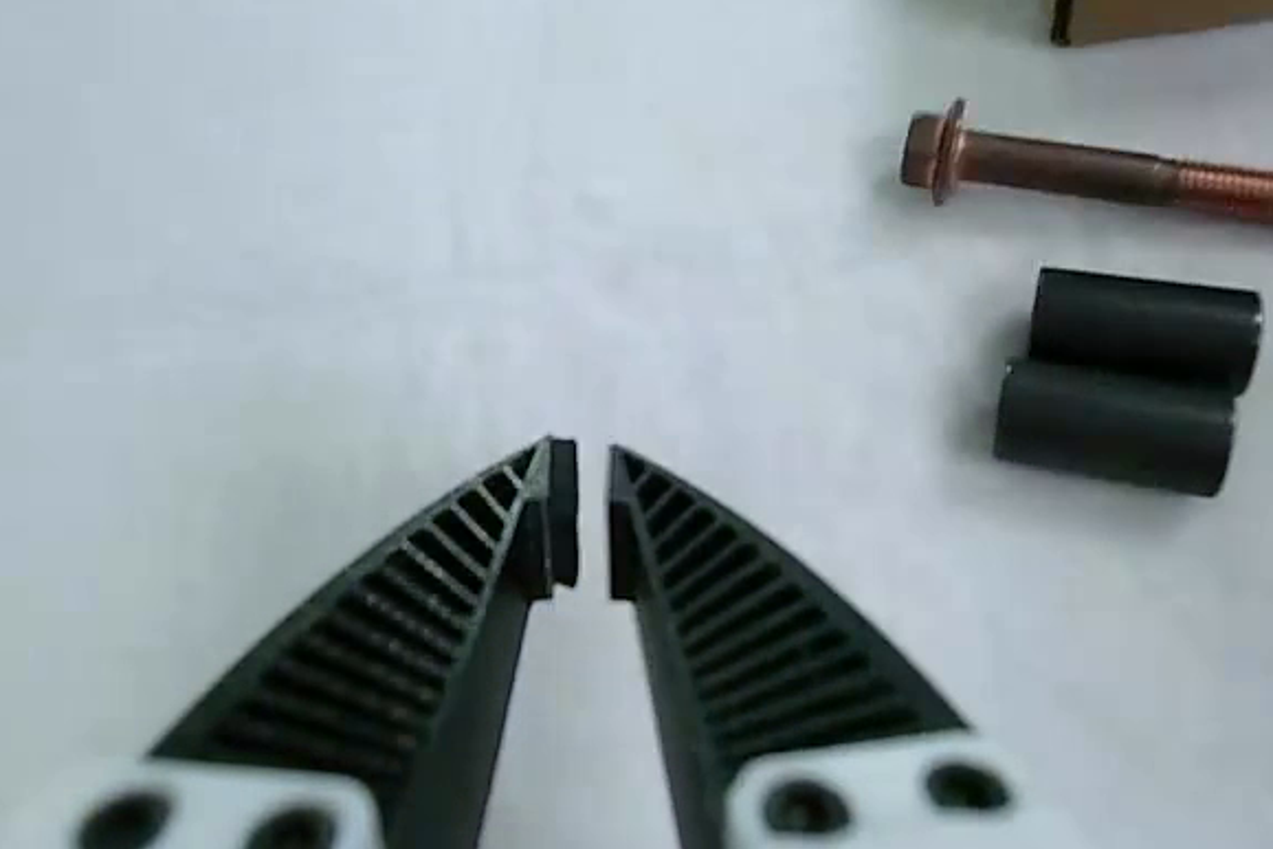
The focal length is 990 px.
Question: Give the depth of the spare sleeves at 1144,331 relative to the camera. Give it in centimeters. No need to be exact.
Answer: Around 16 cm

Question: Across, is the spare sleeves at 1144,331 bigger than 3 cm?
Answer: Nope

